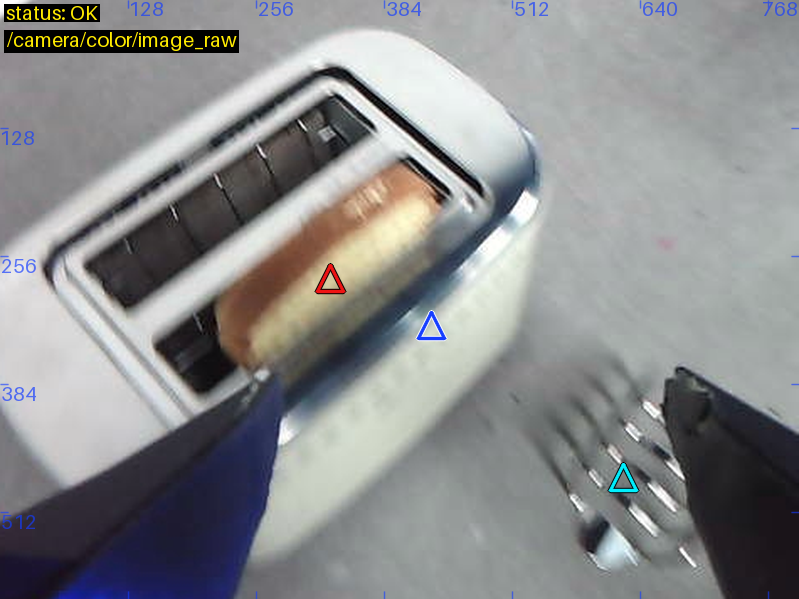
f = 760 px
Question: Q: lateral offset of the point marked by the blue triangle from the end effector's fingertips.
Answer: Left 1.9 centimetres

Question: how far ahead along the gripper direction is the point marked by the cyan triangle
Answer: 27.6 centimetres

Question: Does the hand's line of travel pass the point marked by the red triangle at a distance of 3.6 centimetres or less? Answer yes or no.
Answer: No

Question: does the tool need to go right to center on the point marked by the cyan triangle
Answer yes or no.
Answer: Yes

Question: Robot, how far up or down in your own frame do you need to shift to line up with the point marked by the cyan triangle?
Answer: Down 22.9 centimetres

